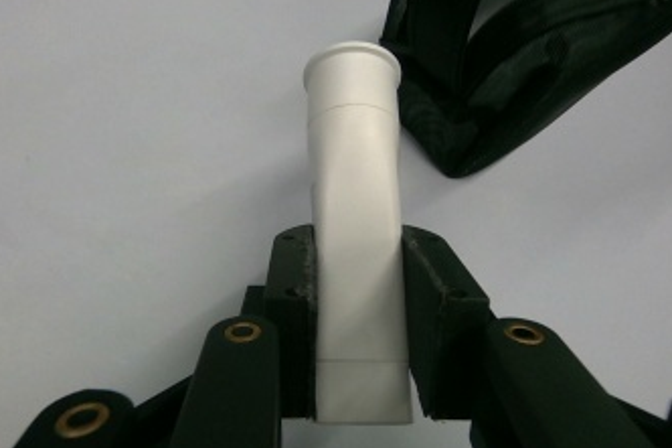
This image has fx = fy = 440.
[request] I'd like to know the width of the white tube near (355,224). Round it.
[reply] Width-wise, the white tube near (355,224) comes in at 2 cm.
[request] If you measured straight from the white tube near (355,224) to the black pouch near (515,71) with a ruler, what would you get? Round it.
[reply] The white tube near (355,224) and the black pouch near (515,71) sit about 8 cm from each other.
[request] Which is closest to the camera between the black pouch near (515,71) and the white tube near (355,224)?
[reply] Checking the black pouch near (515,71) against the white tube near (355,224), the one with less depth is the white tube.
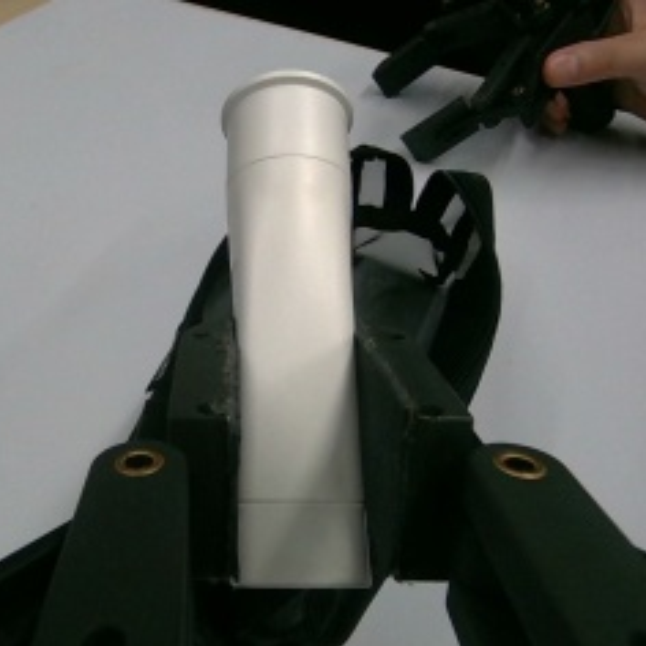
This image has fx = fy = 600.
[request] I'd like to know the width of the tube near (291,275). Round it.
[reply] Width-wise, the tube near (291,275) comes in at 2 cm.
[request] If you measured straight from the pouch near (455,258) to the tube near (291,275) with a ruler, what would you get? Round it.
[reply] The pouch near (455,258) and the tube near (291,275) sit about 18 cm from each other.
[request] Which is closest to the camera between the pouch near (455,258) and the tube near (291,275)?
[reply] Checking the pouch near (455,258) against the tube near (291,275), the one with less depth is the tube.
